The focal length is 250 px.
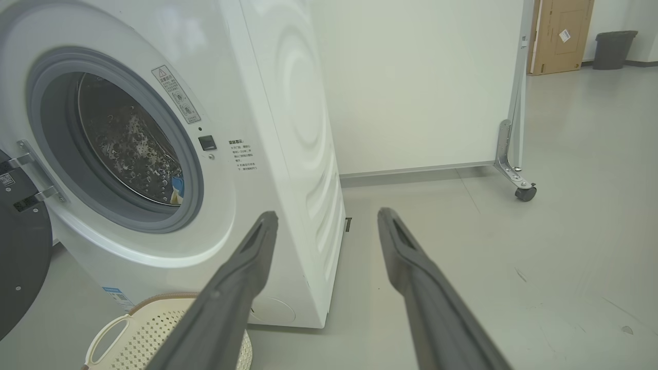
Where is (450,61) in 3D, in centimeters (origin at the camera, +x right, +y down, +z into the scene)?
(38.8, -39.3, 80.3)

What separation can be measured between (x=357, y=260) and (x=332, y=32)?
2.375 feet

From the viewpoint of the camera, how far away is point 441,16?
747 millimetres

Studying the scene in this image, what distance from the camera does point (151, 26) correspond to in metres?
0.291

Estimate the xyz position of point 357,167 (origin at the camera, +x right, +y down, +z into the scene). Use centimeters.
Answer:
(11.2, -6.5, 103.0)

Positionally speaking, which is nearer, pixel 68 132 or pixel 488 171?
pixel 68 132

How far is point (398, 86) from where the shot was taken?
0.859 metres

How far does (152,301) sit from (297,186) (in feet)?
1.515

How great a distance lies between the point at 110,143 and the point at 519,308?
0.985 m

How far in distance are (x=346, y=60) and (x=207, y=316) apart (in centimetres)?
89.7

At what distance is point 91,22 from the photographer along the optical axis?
30.9 centimetres

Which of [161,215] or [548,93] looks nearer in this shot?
[161,215]

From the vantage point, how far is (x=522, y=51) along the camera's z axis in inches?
30.43

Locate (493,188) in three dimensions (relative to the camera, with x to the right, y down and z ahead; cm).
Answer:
(61.5, 2.0, 93.8)

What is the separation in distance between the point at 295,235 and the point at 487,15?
0.850 m

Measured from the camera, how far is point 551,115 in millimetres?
1361

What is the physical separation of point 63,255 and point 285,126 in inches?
52.66

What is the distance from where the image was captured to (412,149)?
0.966m

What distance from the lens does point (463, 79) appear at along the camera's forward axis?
82.6 cm

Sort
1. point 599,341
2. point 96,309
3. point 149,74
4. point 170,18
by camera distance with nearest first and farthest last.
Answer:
point 170,18 → point 149,74 → point 599,341 → point 96,309

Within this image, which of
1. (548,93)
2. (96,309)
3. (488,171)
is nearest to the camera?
(96,309)

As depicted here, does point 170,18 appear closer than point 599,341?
Yes

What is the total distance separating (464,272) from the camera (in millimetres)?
655
